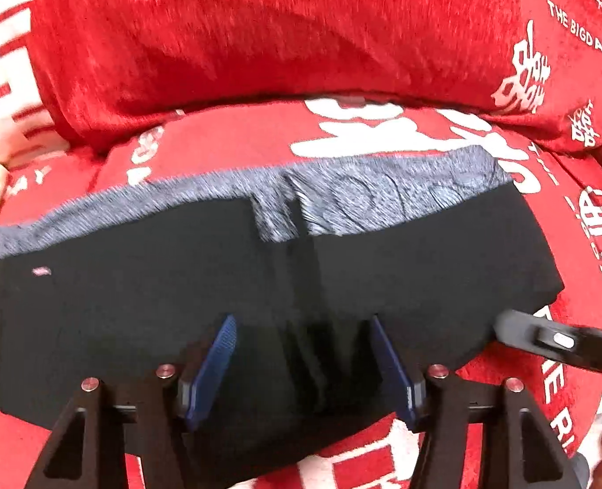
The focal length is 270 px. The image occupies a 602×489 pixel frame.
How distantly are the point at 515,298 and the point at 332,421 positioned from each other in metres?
0.141

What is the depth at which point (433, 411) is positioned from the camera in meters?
0.060

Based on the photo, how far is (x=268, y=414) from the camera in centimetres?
12.0

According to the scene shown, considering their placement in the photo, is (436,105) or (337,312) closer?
(337,312)

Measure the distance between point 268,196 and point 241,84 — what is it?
0.176 metres

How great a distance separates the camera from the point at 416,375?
73mm

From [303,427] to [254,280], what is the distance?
0.090 m

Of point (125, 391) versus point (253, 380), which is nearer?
point (125, 391)

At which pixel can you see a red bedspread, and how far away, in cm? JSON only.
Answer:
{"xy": [229, 144], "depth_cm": 25.6}

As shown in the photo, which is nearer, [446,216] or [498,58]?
[446,216]

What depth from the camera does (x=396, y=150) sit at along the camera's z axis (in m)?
0.267

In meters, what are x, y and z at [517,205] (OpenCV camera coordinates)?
(0.192, -0.035, 0.184)

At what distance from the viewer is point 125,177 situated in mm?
237

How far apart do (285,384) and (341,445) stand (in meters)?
0.058

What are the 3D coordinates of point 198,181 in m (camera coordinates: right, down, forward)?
(-0.076, -0.047, 0.190)

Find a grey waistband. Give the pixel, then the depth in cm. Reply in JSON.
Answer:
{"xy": [389, 192], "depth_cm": 17.4}

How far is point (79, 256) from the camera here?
162 millimetres

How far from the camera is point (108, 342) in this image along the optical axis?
13.7cm

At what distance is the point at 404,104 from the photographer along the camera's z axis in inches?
12.97
